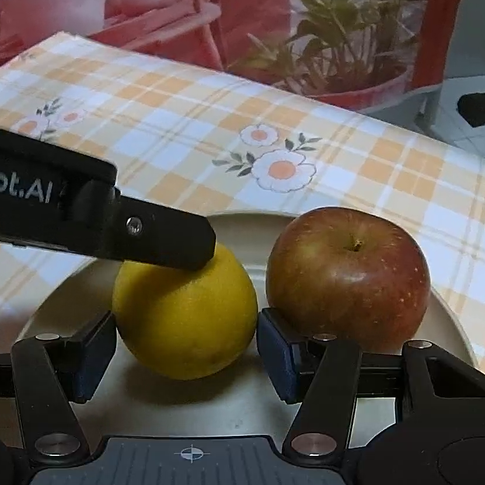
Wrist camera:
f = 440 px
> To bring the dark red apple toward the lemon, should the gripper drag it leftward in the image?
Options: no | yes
yes
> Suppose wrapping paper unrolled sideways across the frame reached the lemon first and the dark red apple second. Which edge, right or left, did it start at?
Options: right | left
left
